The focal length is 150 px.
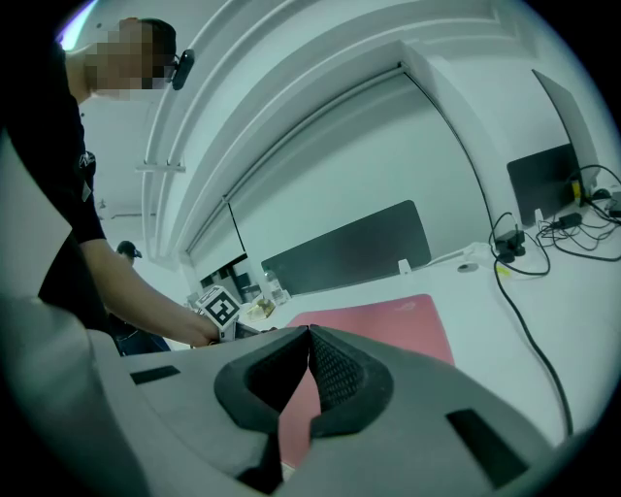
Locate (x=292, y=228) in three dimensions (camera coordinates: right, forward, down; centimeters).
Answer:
(-13.1, 102.4, -16.7)

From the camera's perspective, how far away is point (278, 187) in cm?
101.0

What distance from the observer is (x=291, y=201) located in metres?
0.98

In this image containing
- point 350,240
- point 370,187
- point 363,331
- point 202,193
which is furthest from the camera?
point 202,193

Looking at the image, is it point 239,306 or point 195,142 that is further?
point 195,142

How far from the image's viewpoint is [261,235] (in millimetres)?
1196

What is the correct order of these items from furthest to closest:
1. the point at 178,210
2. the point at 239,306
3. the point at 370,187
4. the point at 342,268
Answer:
the point at 178,210 → the point at 370,187 → the point at 342,268 → the point at 239,306

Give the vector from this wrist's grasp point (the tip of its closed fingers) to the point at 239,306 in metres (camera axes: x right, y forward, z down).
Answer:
(-0.142, 0.171, 0.059)

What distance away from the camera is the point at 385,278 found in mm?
537

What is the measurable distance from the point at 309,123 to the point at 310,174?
0.36m

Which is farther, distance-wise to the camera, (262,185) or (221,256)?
(221,256)

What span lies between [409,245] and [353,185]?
18.47 inches

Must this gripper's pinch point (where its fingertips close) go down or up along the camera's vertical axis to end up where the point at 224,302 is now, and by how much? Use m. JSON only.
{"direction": "down", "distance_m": 0.048}

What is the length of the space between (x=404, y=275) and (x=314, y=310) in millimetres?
358

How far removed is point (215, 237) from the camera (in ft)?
5.25

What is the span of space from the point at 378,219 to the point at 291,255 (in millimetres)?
428

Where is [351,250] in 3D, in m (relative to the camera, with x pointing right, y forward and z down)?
(0.162, 0.574, -0.005)

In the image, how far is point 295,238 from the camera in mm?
1028

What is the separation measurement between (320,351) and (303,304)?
0.57 metres

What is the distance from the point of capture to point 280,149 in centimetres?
93.3

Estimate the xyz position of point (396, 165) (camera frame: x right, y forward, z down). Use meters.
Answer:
(0.440, 0.632, -0.448)

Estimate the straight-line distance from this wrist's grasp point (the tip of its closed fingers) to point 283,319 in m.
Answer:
0.49

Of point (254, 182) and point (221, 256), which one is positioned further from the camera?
point (221, 256)

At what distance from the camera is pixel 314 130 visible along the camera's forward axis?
2.579 ft

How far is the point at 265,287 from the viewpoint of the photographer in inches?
51.83

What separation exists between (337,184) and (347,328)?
2.462ft

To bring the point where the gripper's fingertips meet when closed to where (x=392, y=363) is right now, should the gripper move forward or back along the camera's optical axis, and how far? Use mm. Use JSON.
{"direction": "back", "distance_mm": 54}
